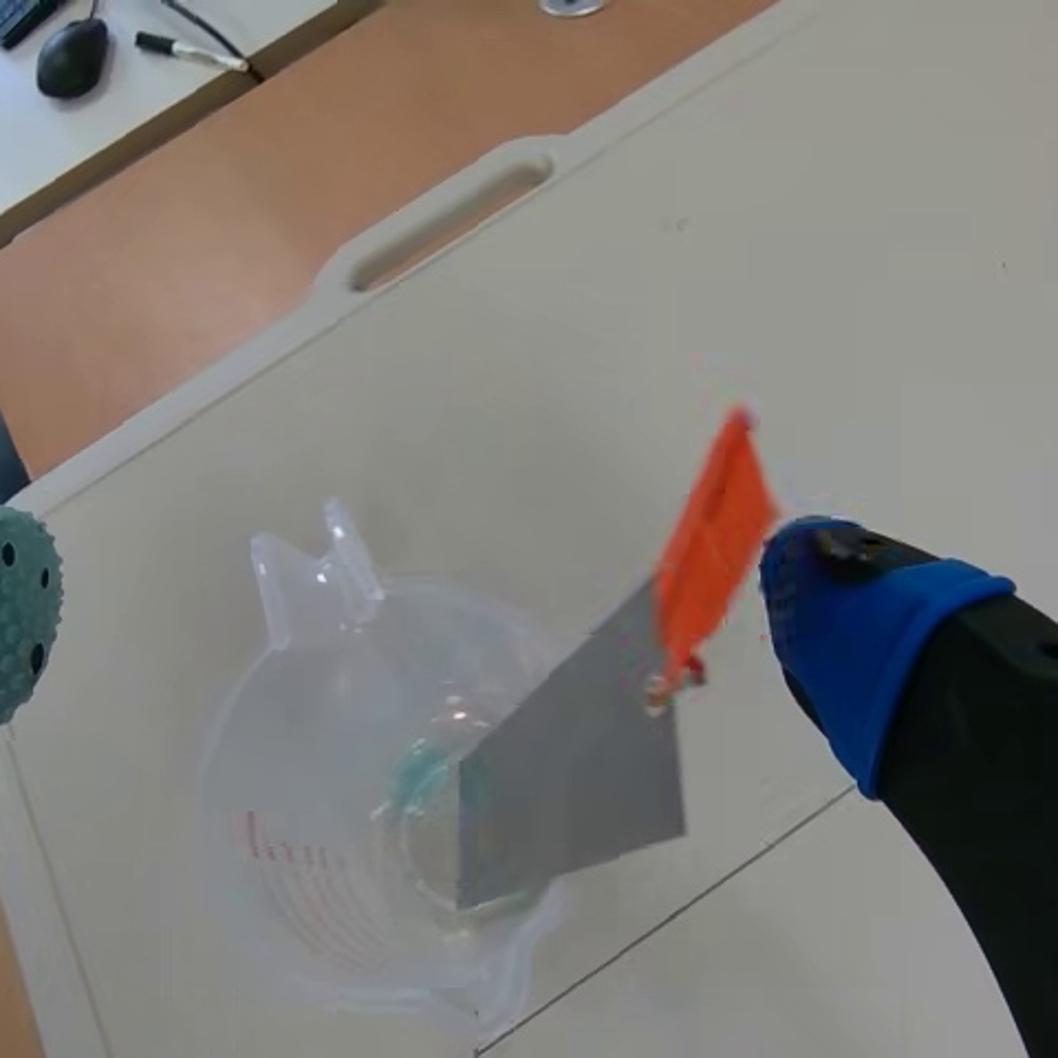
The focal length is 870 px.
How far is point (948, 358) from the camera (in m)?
0.299
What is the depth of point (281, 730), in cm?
22.2
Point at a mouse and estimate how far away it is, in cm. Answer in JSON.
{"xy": [73, 54], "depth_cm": 80.7}
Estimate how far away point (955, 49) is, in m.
0.352
